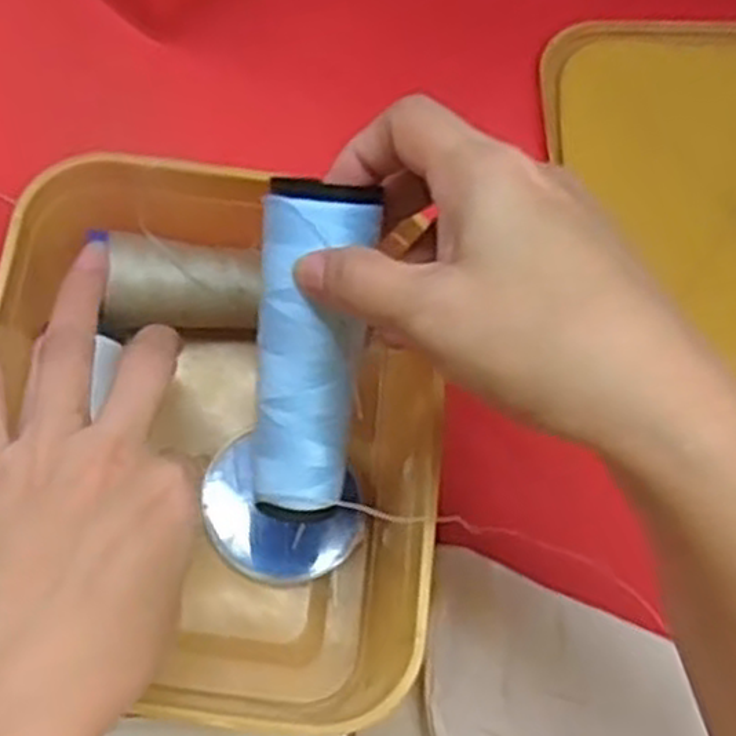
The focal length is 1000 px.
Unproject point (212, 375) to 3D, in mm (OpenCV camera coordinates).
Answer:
(-66, 3, 415)

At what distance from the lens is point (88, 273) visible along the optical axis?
33.6cm

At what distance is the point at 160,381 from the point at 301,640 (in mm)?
125

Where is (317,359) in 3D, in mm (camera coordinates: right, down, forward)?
(-18, -3, 329)

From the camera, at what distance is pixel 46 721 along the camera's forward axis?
24.8 cm

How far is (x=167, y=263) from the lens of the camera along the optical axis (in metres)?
0.39

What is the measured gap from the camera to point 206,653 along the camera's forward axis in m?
0.37

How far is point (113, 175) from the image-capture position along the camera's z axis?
1.202 ft

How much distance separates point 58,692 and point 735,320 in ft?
1.12

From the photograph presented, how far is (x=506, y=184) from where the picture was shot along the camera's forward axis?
0.897 ft

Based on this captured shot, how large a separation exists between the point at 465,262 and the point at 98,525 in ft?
0.41

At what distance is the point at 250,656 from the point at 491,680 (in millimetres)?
91

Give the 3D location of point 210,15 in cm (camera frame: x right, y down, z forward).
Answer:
(-7.5, -16.5, 46.3)

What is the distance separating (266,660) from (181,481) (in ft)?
0.36

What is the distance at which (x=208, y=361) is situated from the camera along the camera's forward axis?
0.41 meters

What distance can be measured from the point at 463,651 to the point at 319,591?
5.8 centimetres

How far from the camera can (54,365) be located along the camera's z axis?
1.003 ft

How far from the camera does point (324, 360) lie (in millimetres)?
329
